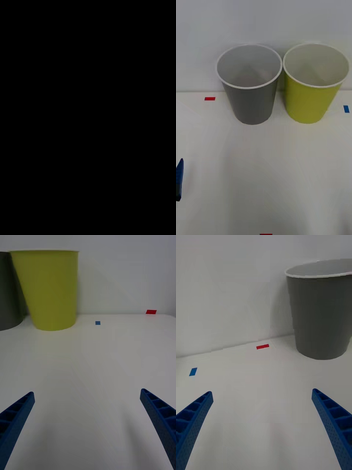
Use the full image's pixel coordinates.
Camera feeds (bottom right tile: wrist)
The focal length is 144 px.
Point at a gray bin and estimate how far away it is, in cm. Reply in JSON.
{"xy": [320, 310], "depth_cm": 32.1}
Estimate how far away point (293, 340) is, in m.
0.521
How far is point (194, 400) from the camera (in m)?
0.373
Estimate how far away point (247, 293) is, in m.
0.447
